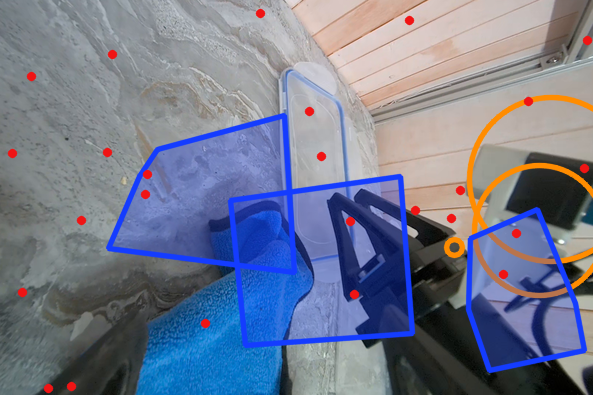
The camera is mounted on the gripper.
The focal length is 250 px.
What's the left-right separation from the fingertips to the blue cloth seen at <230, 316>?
2.0 cm to the left
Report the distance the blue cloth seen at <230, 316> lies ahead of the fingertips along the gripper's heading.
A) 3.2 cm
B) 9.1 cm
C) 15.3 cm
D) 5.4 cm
A
